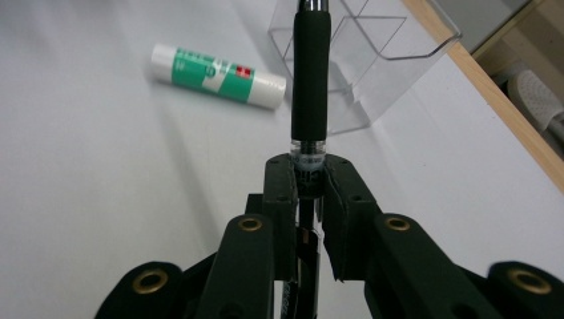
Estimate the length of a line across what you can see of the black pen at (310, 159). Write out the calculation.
Real size ~ 1.1 cm
Edge pixels: (292, 158), (324, 160)
Apparent size = sqrt((324 - 292)**2 + (160 - 158)**2) = 32 px
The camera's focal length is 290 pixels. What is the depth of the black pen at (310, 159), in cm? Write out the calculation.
Distance = focal length * real size / apparent size = 290 * 1.1 / 32 = 10.0 cm
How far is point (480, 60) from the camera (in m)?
1.33
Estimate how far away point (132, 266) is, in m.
0.15
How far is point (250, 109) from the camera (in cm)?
22.8
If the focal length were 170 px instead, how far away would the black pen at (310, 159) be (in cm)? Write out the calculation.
Distance = focal length * real size / apparent size = 170 * 1.1 / 32 = 5.8 cm
